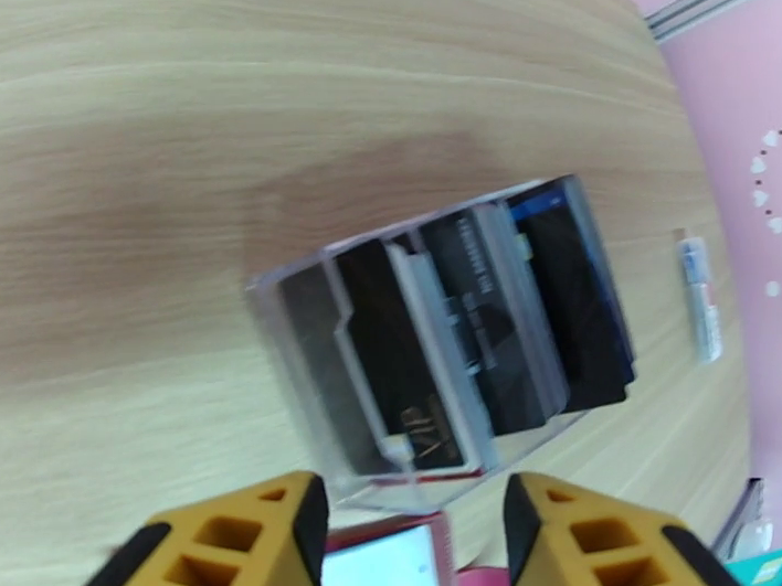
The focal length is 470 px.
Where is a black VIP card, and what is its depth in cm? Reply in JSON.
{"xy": [483, 323], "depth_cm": 16.3}
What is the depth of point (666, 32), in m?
0.554
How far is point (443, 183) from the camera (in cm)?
24.6
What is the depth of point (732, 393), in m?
0.437
